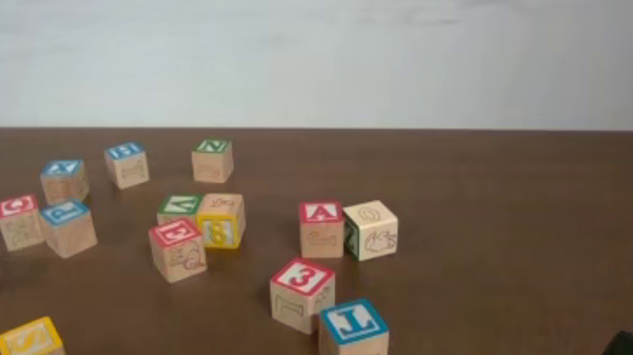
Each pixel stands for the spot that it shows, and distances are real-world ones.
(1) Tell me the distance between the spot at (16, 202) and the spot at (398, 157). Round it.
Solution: about 35 cm
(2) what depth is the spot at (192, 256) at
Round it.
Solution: about 39 cm
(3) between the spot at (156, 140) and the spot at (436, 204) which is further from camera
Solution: the spot at (156, 140)
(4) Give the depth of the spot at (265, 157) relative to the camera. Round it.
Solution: about 57 cm
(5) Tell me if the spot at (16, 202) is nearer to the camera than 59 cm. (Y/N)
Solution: Y
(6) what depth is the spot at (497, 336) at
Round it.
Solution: about 35 cm
